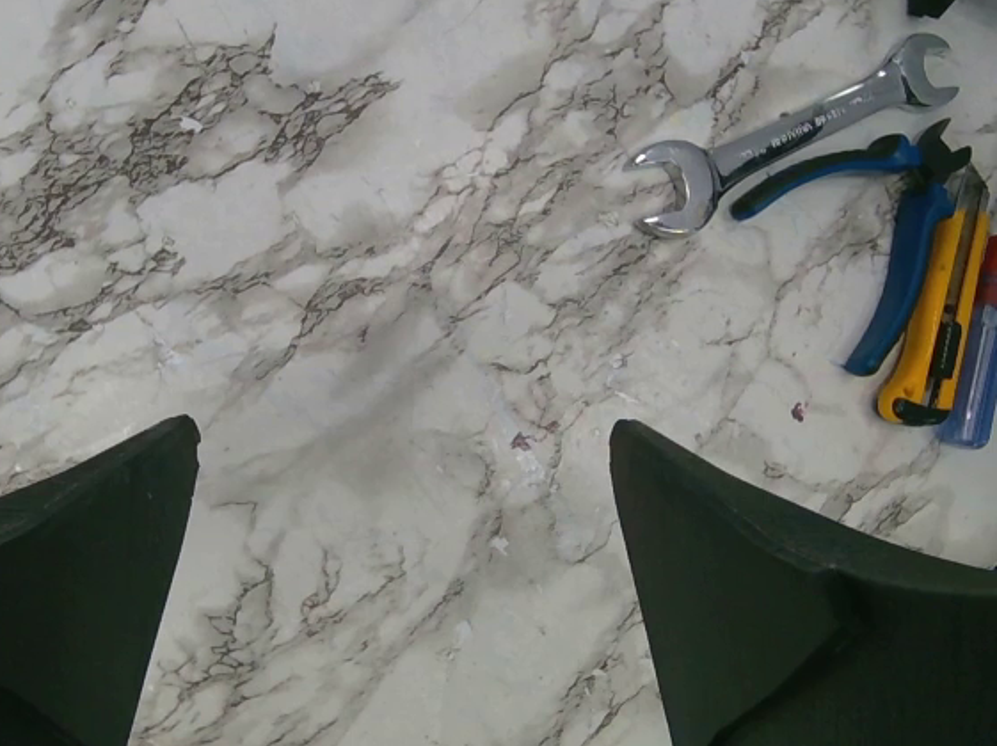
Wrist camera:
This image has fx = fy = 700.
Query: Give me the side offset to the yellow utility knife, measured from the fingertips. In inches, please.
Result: right: 10.0
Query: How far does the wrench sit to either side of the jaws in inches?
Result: right: 5.5
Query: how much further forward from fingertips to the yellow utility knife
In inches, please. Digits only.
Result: 5.0
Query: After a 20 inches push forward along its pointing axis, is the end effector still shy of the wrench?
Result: No.
